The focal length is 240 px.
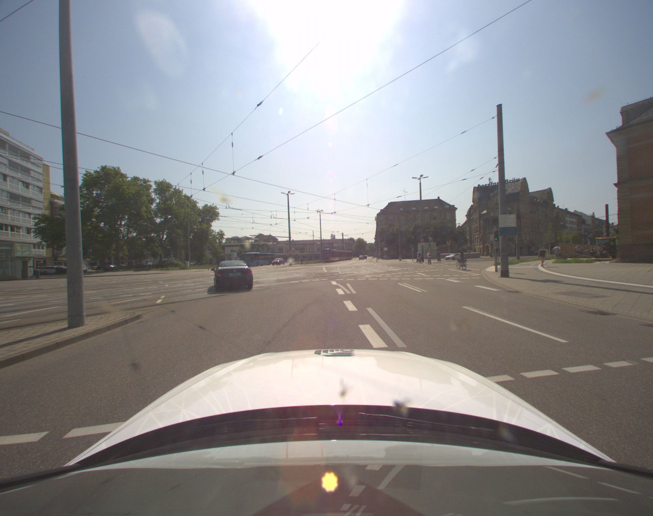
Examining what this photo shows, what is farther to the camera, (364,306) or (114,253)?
(114,253)

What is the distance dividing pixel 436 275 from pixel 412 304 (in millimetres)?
10590

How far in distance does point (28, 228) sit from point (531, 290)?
7269 cm

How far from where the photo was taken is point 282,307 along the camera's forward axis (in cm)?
737

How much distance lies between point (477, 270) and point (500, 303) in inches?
568

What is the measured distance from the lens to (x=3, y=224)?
39.7 m

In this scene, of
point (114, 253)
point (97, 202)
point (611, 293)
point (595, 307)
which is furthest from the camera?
point (114, 253)

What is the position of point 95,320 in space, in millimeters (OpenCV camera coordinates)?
(-5466, 1467, 5663)

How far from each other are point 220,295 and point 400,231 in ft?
239

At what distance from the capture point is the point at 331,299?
345 inches

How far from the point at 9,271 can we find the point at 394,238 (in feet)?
234

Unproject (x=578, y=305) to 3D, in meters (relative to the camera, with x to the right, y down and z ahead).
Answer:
(7.42, 1.44, 7.34)

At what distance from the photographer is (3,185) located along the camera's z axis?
39957 mm

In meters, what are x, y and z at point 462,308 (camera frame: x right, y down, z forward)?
(3.80, 1.47, 7.07)

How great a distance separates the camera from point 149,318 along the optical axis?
6.27 metres

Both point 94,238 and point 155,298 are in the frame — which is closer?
point 155,298

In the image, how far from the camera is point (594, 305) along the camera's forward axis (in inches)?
281

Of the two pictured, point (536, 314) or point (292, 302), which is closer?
point (536, 314)

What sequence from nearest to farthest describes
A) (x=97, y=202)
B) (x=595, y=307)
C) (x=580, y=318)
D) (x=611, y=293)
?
(x=580, y=318), (x=595, y=307), (x=611, y=293), (x=97, y=202)

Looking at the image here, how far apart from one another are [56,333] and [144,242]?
184ft

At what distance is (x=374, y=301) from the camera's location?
8.28 m

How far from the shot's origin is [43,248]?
47.8 m

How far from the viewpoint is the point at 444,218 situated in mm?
72074
